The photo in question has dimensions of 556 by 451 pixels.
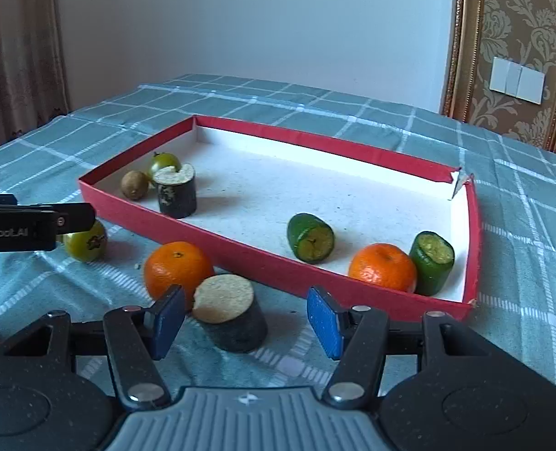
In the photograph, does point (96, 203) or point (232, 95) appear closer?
point (96, 203)

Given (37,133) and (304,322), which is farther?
(37,133)

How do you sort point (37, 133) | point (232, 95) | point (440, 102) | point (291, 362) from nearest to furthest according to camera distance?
point (291, 362) < point (37, 133) < point (232, 95) < point (440, 102)

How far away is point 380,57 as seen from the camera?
77.8 centimetres

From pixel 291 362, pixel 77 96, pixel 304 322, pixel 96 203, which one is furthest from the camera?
pixel 77 96

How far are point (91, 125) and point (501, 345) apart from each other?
57.1 centimetres

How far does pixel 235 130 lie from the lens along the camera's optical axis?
14.99 inches

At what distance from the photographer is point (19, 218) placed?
0.12m

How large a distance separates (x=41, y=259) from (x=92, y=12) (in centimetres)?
101.4

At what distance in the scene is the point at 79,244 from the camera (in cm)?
21.0

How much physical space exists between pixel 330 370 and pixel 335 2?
2.806 ft

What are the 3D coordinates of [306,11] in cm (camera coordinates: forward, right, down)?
(75.6, 8.6, -54.8)

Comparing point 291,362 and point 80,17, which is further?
point 80,17

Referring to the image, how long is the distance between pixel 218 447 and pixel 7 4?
121.0cm

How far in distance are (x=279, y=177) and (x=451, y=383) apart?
293mm

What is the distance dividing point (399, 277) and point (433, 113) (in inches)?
20.24

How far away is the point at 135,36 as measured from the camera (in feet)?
2.83

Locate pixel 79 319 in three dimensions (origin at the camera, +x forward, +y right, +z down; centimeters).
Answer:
(18.2, -12.3, 6.1)

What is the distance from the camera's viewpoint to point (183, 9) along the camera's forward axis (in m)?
0.80

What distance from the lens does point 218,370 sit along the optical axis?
0.552ft

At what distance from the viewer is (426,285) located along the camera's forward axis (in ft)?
0.68

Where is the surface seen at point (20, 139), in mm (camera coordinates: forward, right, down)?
(433, -422, -139)

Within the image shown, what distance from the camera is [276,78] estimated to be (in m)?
0.88
